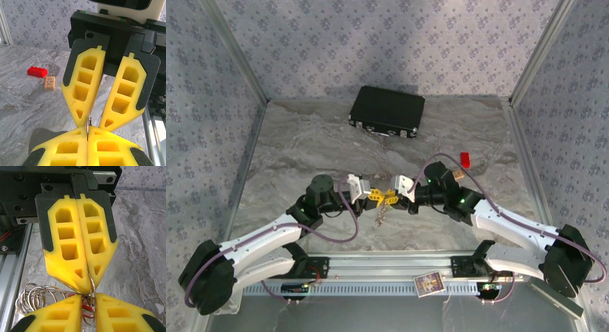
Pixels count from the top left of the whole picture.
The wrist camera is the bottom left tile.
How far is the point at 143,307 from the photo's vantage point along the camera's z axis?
0.905ft

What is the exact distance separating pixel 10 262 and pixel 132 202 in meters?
0.494

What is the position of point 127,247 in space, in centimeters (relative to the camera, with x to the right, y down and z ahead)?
(12.9, -0.4, 38.5)

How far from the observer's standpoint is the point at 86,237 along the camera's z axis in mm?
88

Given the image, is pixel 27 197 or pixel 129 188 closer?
pixel 27 197

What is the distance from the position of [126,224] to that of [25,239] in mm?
320

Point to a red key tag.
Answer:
(86, 309)

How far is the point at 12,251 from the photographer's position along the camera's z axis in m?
0.338

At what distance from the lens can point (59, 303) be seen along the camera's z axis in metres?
0.077

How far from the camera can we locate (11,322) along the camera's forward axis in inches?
9.67

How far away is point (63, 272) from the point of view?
0.083 meters

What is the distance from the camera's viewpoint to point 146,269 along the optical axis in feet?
1.111

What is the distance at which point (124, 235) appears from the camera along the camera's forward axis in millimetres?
416

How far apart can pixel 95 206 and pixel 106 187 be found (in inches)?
1.80

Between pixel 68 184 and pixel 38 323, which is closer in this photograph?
pixel 38 323

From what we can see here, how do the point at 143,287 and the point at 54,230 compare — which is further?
the point at 143,287

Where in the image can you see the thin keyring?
(92, 287)

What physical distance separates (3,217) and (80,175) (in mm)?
306

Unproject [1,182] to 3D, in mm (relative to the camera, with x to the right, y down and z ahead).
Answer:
(-53, -43, 90)
